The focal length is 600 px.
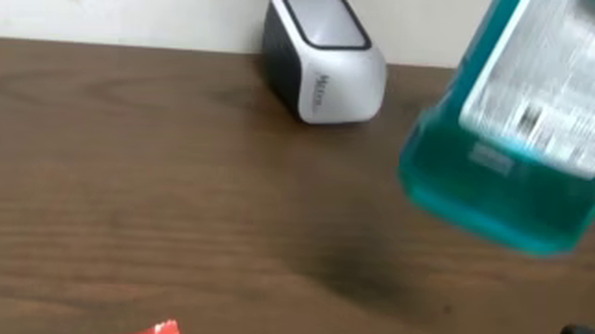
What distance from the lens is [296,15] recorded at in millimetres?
537

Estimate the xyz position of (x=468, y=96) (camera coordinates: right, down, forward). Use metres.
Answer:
(0.061, -0.026, 0.221)

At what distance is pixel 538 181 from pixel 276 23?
1.196ft

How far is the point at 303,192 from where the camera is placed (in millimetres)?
447

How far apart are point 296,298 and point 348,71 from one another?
0.760 feet

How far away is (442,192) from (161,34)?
0.44 meters

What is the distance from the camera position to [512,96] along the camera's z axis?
21.5 centimetres

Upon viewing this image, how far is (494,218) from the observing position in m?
0.23

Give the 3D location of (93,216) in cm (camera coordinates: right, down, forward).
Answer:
(-12.9, 3.1, 37.3)

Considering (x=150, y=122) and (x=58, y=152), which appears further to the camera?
(x=150, y=122)

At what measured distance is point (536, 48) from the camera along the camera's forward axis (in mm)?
208

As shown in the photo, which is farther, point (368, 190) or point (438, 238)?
point (368, 190)

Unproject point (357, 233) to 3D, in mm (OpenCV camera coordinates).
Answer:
(40, 46, 420)

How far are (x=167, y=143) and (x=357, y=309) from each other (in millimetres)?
200

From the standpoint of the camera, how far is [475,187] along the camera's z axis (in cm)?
22.8

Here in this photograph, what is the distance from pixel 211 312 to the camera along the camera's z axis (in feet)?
1.08

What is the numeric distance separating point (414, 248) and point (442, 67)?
0.37 m

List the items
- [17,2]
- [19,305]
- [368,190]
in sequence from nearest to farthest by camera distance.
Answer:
[19,305], [368,190], [17,2]

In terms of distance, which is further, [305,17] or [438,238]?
[305,17]

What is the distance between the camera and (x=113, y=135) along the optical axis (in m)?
0.46

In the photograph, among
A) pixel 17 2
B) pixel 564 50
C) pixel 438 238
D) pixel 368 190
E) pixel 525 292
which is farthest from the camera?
pixel 17 2

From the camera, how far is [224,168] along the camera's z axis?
452 mm
